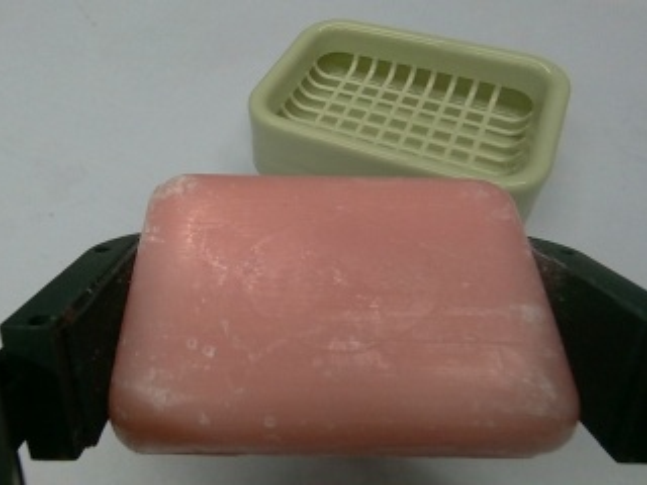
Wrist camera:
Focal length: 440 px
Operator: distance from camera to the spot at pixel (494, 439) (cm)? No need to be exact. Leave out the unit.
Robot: 7
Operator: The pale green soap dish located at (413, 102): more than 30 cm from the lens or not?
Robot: No.
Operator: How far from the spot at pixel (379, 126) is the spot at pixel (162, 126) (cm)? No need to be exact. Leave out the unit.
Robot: 11
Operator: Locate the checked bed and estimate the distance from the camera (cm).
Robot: No checked bed in this image.
